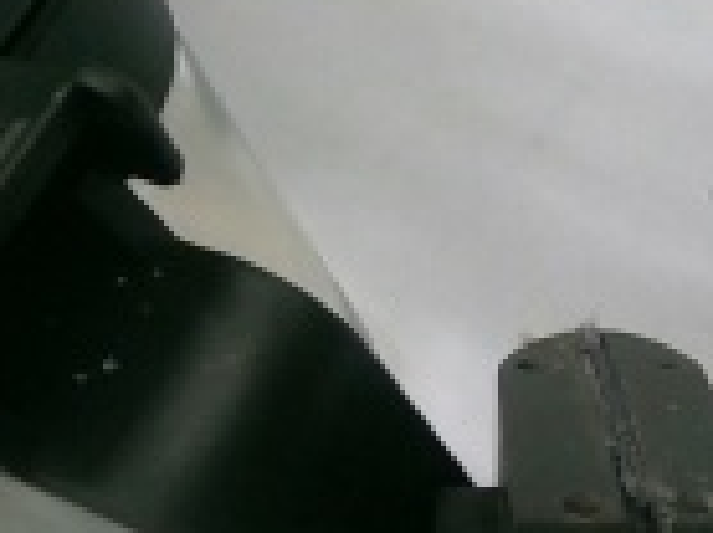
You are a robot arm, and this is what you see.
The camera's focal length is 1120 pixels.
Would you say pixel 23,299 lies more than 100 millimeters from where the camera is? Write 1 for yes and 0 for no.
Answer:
0
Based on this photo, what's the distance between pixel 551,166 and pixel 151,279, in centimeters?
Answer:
10.1 centimeters
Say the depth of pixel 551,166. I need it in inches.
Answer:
6.4 inches
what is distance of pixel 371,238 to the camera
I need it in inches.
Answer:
6.6 inches
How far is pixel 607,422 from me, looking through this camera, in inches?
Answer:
3.4 inches
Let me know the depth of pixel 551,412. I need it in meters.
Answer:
0.089 meters
